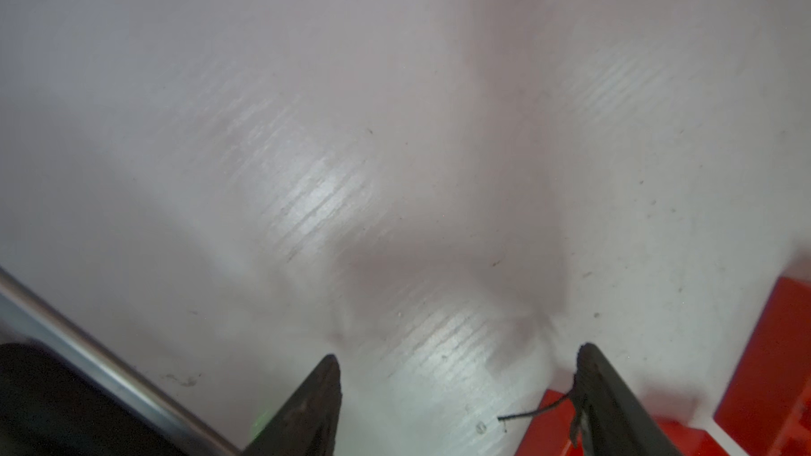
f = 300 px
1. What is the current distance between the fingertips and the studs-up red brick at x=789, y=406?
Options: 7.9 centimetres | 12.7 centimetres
12.7 centimetres
